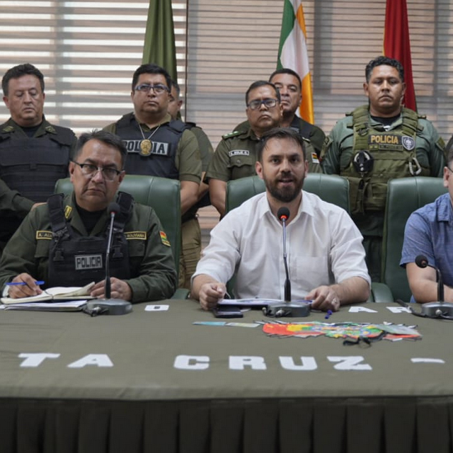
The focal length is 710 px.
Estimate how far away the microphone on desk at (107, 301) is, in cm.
212.5
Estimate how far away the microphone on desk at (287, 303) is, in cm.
211.5
